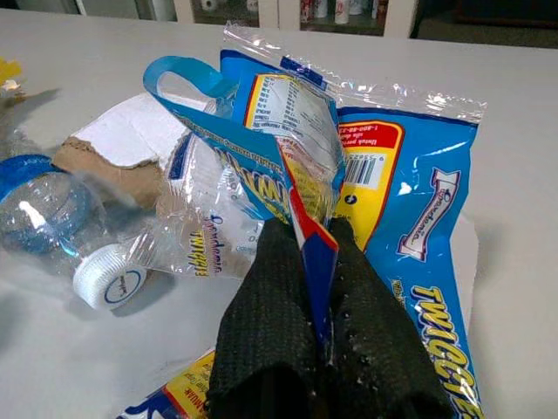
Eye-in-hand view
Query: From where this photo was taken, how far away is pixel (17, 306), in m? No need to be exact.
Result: Around 0.17 m
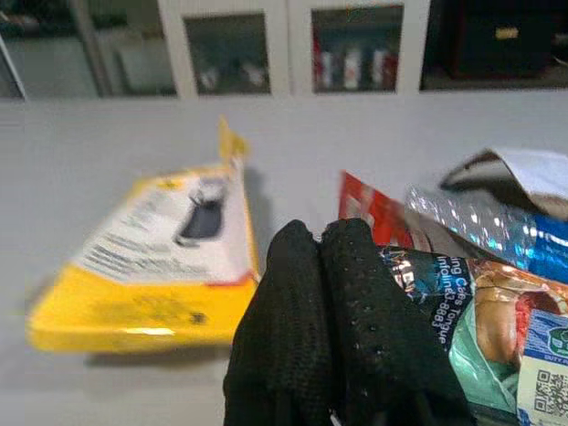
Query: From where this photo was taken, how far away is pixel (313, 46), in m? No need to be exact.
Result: Around 1.05 m
